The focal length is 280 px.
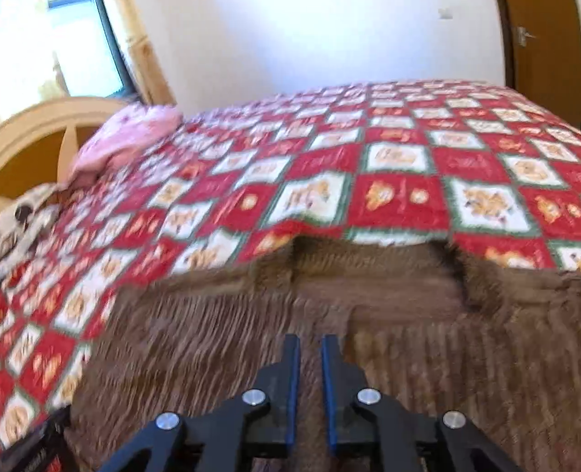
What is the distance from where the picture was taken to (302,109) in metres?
0.747

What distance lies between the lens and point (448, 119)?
1.471 ft

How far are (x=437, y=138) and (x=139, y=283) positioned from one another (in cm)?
44.8

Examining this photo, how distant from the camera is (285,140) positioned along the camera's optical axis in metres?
0.506

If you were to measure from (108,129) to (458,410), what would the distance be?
1417mm

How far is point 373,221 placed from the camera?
0.801 ft

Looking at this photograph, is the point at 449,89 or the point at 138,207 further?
the point at 449,89

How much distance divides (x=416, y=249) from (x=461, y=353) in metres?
0.090

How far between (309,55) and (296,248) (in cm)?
199.2

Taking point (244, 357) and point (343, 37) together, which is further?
point (343, 37)

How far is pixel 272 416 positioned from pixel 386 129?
0.450 m

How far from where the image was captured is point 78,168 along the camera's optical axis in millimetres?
890

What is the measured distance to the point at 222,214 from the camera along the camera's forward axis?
33.2cm

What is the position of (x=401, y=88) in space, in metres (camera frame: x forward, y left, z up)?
(0.814, -0.366, 0.519)

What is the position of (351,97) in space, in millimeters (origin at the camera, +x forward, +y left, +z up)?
(769, -179, 430)

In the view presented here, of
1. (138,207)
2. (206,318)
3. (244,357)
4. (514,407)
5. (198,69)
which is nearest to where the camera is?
(514,407)

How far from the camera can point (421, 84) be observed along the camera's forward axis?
861mm

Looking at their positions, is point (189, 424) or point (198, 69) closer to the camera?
point (189, 424)

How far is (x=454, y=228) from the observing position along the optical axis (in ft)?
0.698

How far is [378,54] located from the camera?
5.230 feet

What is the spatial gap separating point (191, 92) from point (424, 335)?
91.40 inches

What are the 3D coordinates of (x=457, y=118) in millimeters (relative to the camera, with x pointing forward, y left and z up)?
(447, -320, 244)

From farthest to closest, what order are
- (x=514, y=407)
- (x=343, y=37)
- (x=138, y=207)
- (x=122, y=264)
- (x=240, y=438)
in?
(x=343, y=37), (x=138, y=207), (x=122, y=264), (x=514, y=407), (x=240, y=438)
